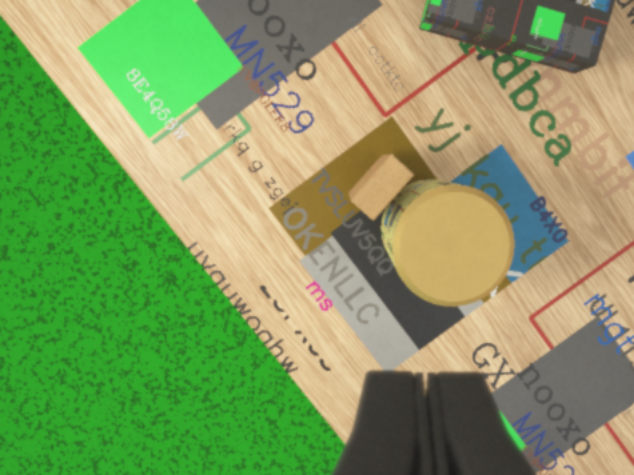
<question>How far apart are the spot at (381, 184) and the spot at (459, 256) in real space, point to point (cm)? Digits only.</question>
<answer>6</answer>
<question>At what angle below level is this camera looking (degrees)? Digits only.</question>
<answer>83</answer>
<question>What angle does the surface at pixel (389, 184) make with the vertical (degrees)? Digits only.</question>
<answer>90</answer>
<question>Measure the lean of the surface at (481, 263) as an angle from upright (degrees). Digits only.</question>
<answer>90</answer>
